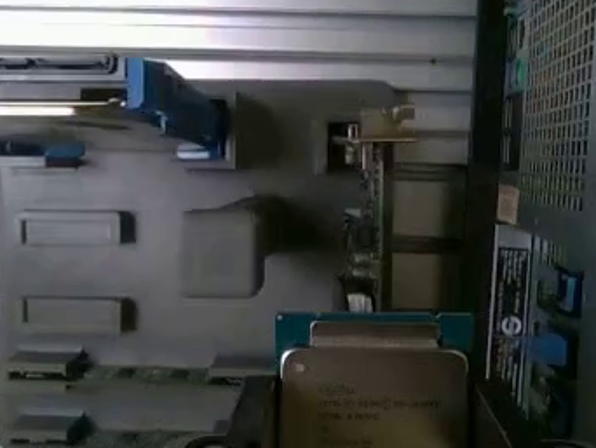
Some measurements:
[request] Does the cpu at pixel column 373, row 426 appear closer to the camera than the point at column 579, row 161 in this picture?
[reply] Yes
[request] For my depth test, please say which of the point at column 288, row 436 and the point at column 166, row 197 is the farther object.
[reply] The point at column 166, row 197
[request] what depth is the point at column 53, row 340 at
Give it in mm. Roughly is fine. Don't use digits.
[reply] Three hundred seventy-seven millimetres
